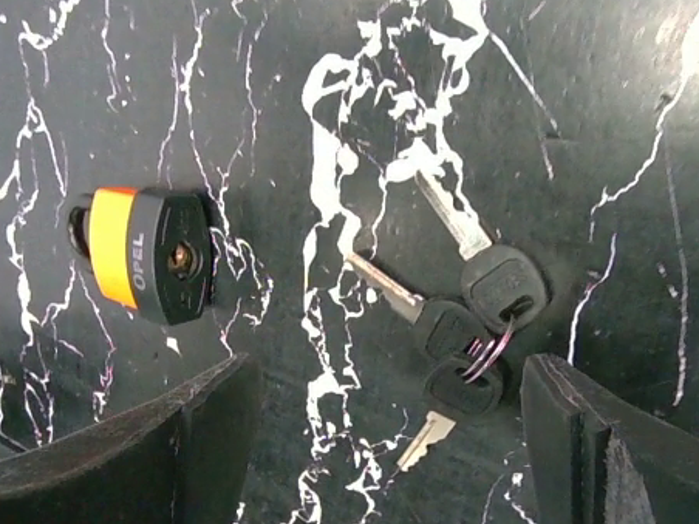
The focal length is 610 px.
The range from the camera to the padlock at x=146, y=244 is 20 cm.
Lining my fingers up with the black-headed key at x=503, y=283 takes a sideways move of 3 cm to the right.
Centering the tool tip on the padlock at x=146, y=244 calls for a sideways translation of 8 cm to the left.
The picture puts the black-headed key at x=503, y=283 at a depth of 17 cm.
